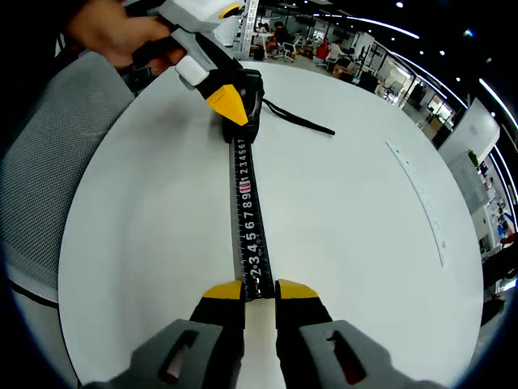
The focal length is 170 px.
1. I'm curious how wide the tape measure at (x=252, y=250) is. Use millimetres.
Maybe 21 millimetres.
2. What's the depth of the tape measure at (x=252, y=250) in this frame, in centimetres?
I'd say 13.0 centimetres.
